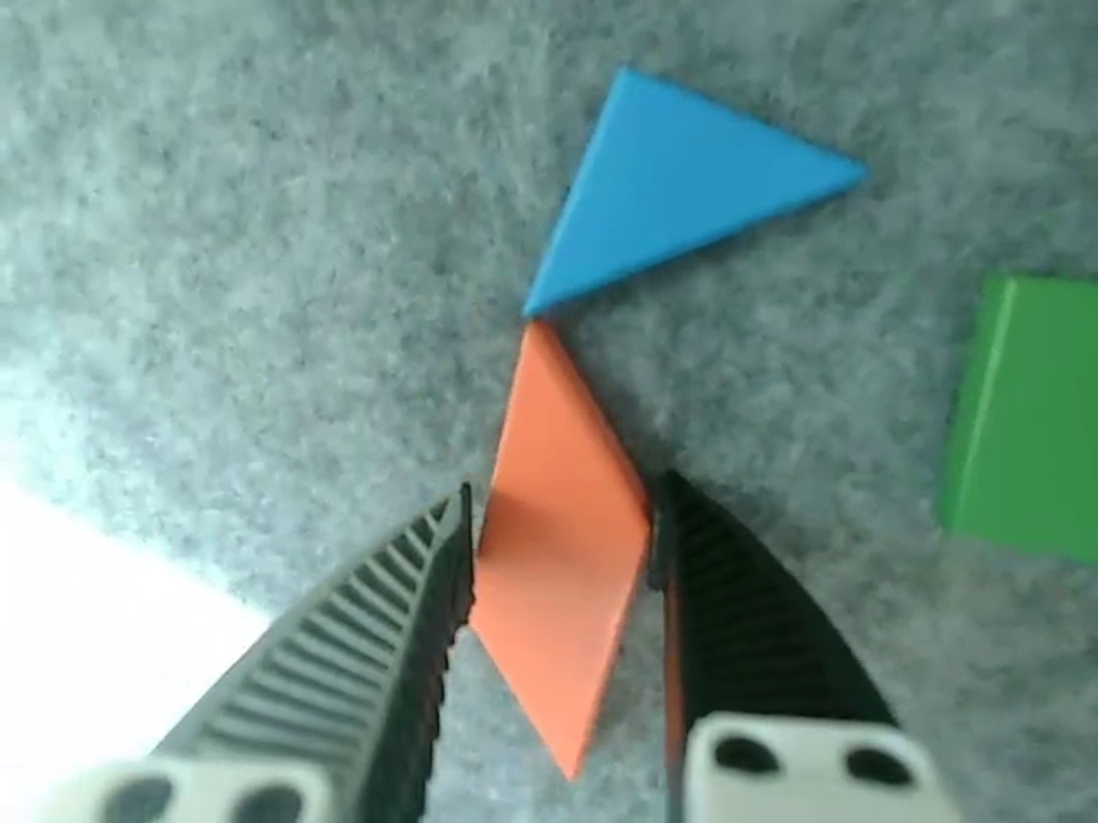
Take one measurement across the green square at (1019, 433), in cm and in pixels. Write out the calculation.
True size ≈ 3.5 cm
Edge pixels: (1019, 276), (1019, 547)
Size in the image = 547 − 276 = 271 px
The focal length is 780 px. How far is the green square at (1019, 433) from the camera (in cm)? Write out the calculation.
Distance from the camera = focal length × true size ÷ size in the image = 780 × 3.5 ÷ 271 = 10.1 cm
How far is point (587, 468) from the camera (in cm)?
11.2
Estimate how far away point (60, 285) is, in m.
0.121
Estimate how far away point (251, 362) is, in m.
0.119
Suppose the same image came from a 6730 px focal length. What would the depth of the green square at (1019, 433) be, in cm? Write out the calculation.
Distance from the camera = focal length × true size ÷ size in the image = 6730 × 3.5 ÷ 271 = 86.9 cm
